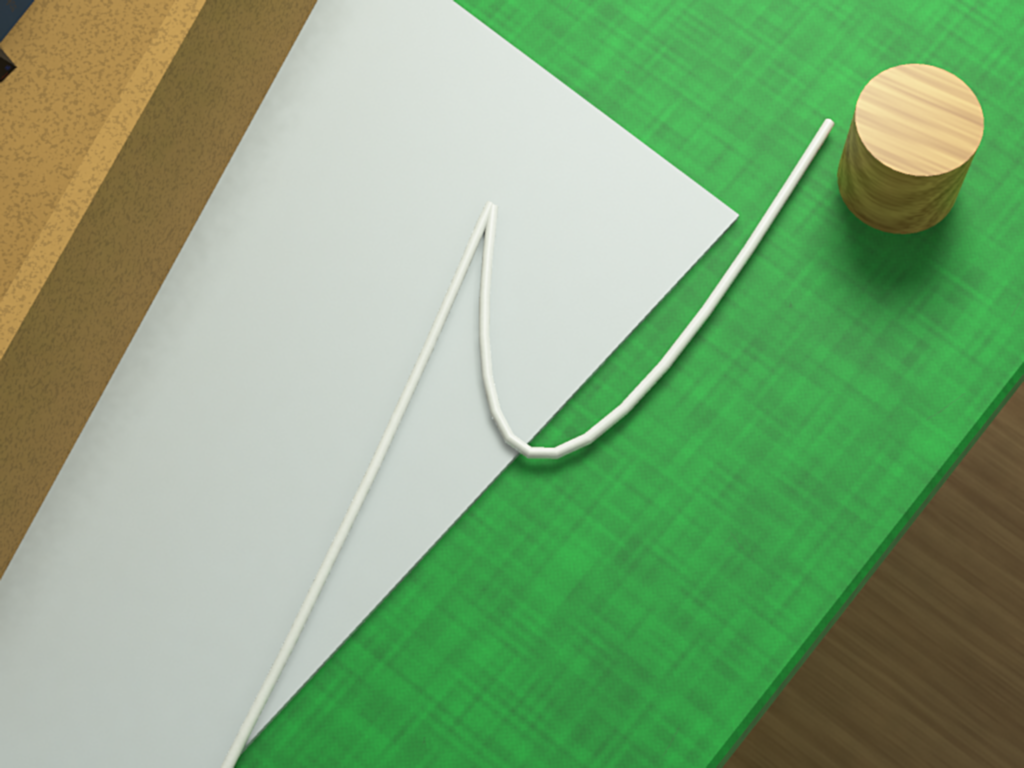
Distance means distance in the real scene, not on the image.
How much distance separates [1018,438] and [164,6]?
81.4 centimetres

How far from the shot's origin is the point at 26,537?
22.24 inches

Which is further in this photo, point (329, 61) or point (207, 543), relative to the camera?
point (329, 61)

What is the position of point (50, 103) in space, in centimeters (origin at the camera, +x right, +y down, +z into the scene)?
(-13.8, -8.4, 61.4)

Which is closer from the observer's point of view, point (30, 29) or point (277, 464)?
point (277, 464)

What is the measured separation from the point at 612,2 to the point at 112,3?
0.502 feet

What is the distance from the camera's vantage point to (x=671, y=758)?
0.544 metres

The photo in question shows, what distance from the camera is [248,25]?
22.88 inches

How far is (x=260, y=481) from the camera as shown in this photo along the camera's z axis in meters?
0.571

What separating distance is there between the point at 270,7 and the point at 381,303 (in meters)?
0.091

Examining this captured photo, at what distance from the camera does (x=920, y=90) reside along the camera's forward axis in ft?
1.904

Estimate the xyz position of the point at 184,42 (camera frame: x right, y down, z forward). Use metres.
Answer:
(-0.086, -0.090, 0.540)

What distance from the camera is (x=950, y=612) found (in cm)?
126.0

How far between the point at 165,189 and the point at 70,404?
6.5cm

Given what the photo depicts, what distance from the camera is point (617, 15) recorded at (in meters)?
0.632

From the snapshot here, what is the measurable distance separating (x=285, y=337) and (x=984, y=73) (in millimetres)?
226

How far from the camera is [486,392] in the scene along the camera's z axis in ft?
1.898

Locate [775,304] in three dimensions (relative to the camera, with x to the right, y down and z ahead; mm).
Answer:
(76, -23, 594)

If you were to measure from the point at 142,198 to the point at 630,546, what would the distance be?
0.535 feet

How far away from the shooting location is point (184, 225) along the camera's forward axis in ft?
1.947
